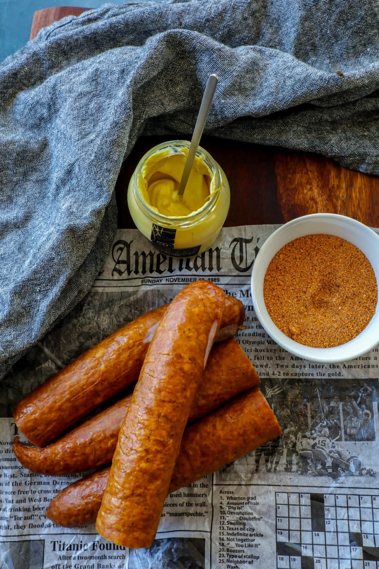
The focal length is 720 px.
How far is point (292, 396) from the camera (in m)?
0.497
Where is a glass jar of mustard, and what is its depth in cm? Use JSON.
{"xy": [173, 211], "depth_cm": 47.3}
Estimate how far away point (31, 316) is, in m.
0.483
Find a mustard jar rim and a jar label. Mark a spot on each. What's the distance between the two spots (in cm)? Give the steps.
Mustard jar rim: pixel (193, 215), depth ≈ 45.1 cm
Jar label: pixel (168, 242), depth ≈ 47.5 cm
Gap across the image ≈ 2.2 cm
Depth gap = 47.5 − 45.1 = 2.4 cm
Total distance = √(gap across the image² + depth gap²) = √(2.2² + 2.4²) = 3.3 cm
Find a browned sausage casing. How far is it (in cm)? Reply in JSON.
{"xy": [160, 417], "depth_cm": 41.7}
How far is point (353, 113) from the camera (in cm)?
50.3
